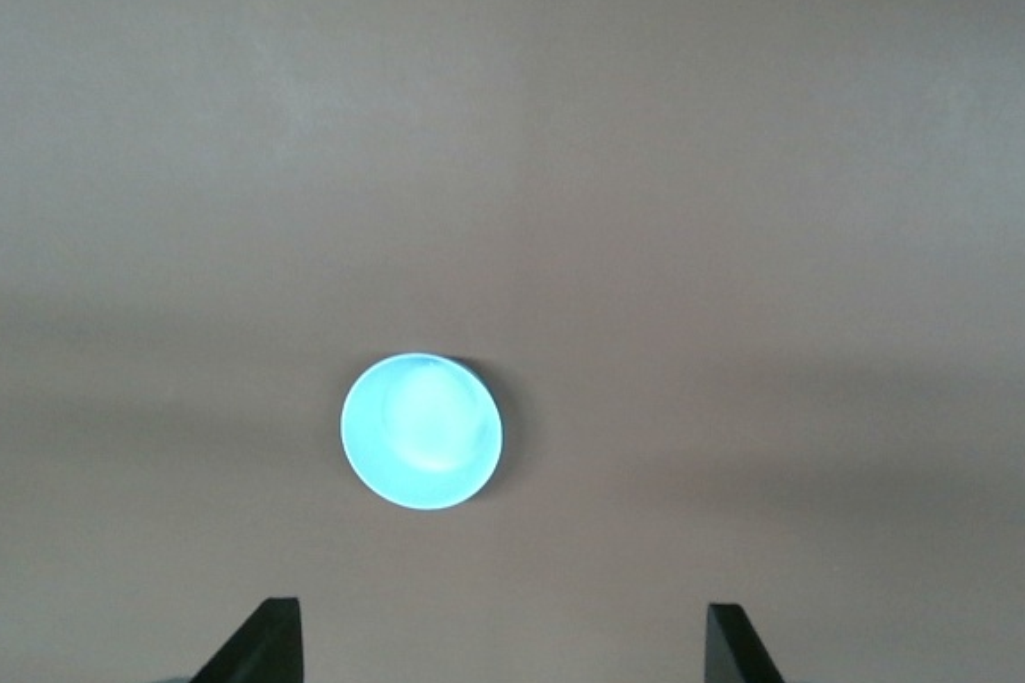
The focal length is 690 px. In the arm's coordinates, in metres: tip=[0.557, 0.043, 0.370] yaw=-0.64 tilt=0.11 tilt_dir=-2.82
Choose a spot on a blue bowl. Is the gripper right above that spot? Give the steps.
Blue bowl: at (425, 432)
Spot straight below the gripper: (567, 346)
Error right in the picture: about -0.113 m
Error up in the picture: about -0.068 m
Picture right, in the arm's axes = (cos(yaw), sin(yaw)) = (cos(-0.64), sin(-0.64)) = (0.802, -0.597)
Picture up, in the arm's axes = (-sin(yaw), cos(yaw)) = (0.597, 0.802)
Move = error right * picture right + error up * picture up = -0.113 * (0.802, -0.597) + (-0.068) * (0.597, 0.802) = (-0.131, 0.013) m
Target = tip + move = (0.557, 0.043) + (-0.131, 0.013) = (0.426, 0.056) m
Distance to move = sqrt((-0.131)^2 + 0.013^2) = 0.132 m
Lined up (within 0.02 m)? 0.132 >= 0.02, so no
